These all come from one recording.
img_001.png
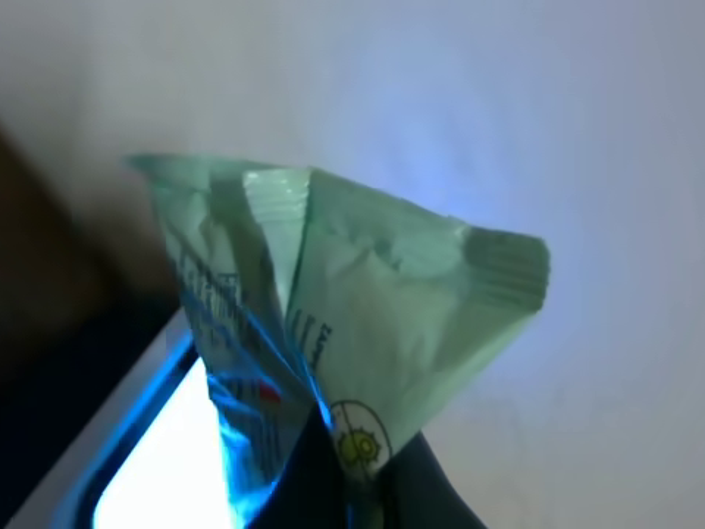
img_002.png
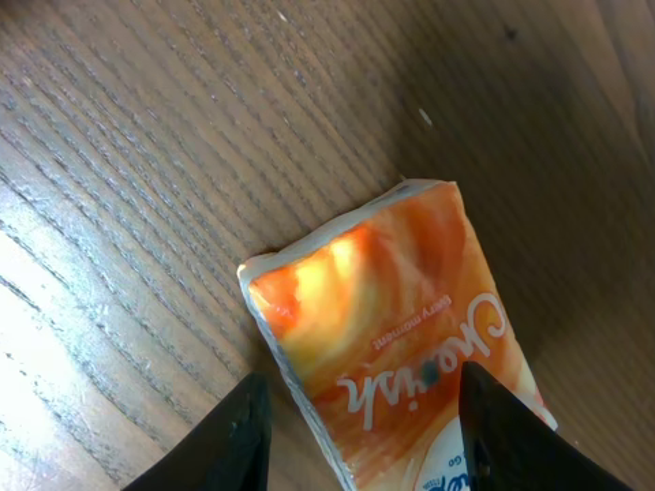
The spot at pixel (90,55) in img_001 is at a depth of 161 mm.
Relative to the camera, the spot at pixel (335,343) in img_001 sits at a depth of 76 mm.
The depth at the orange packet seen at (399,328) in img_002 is 93 mm.
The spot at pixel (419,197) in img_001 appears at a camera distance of 179 mm.
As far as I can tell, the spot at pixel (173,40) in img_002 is 104 mm from the camera.
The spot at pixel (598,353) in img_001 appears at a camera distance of 215 mm.
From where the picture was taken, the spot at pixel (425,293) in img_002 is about 95 mm away.
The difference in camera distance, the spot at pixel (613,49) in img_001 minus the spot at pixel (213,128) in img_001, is -32 mm.
